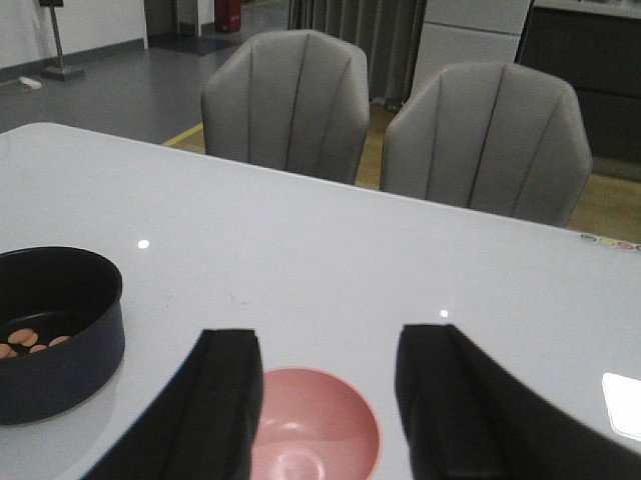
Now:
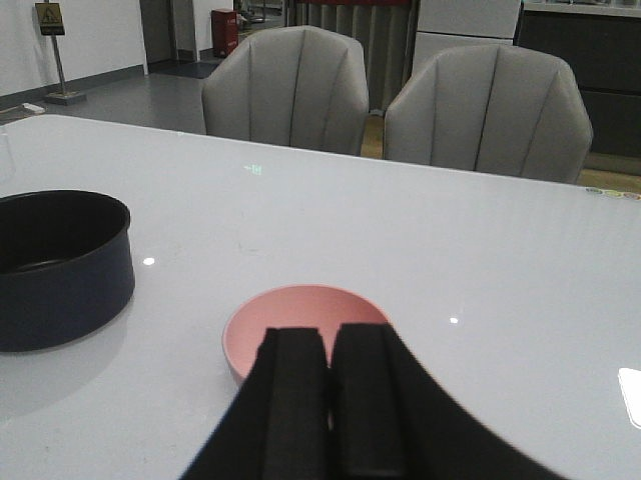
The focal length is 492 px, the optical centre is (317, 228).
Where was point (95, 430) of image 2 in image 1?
out of view
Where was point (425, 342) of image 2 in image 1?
hidden
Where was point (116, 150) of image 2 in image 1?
[112, 170]
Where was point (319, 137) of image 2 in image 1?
[319, 146]
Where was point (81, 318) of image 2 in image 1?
[71, 393]
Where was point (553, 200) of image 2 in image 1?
[547, 248]
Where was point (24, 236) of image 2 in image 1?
[16, 291]
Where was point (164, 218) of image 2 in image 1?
[158, 260]
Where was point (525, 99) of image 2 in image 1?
[527, 123]
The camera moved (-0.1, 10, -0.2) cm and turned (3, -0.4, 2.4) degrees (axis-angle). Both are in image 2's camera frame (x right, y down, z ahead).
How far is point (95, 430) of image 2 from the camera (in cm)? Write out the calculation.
In image 1: out of view, so can't triangulate
Depth by eye: about 36.1 cm
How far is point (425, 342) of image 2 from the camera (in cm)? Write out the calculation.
In image 1: hidden, so can't triangulate
Depth by eye: about 46.3 cm
